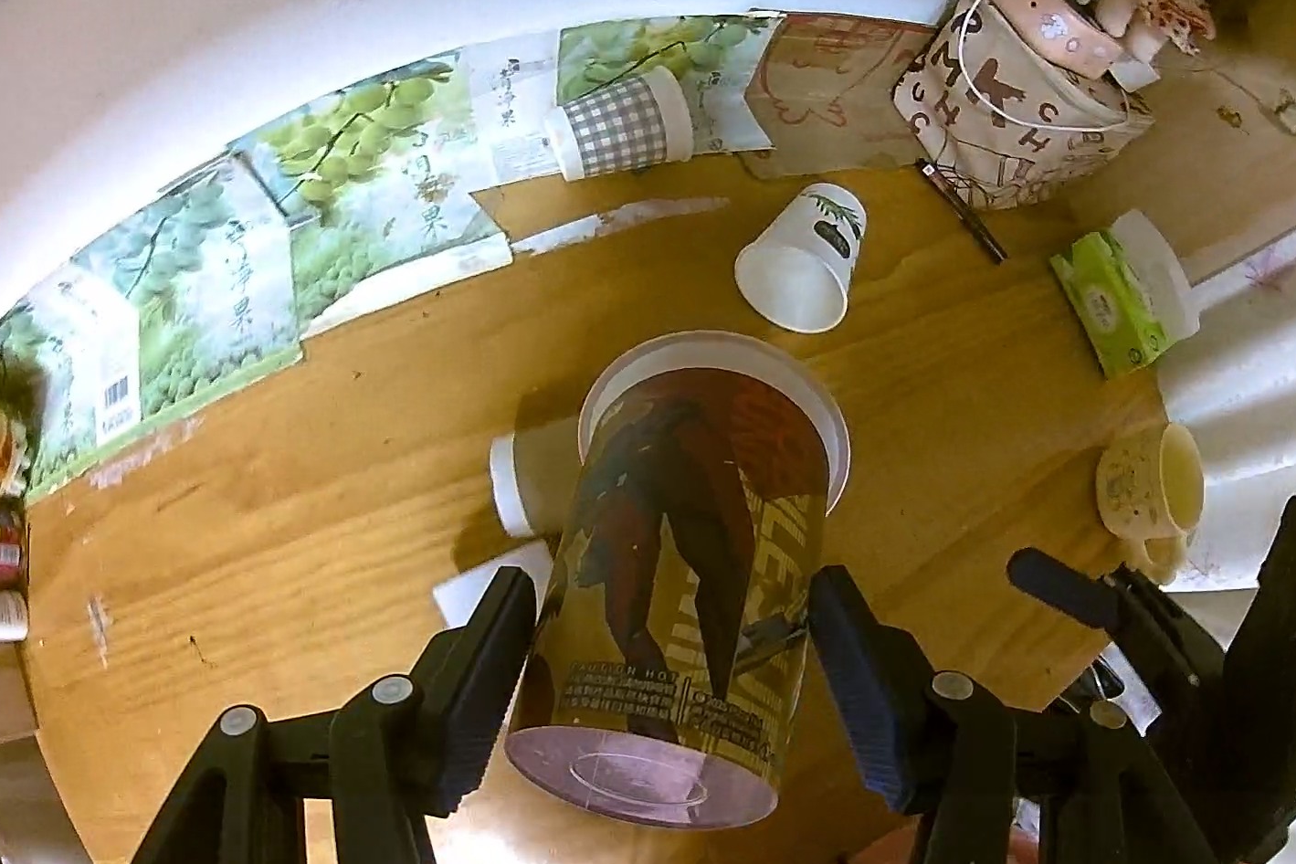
If I drag the white cup at pixel (x=795, y=274) straight toward the yellow mug, which way does it move in the image, left or right?
Right.

Suppose we store range-from-camera for the yellow mug and the tall printed paper cup at pixel (x=658, y=699). Which gets the minimum of the two ranges, the yellow mug or the tall printed paper cup at pixel (x=658, y=699)?
The tall printed paper cup.

Panning a tight window horizontally from the tall printed paper cup at pixel (x=658, y=699) toward the yellow mug: is that a pan to the left or right?
Right.

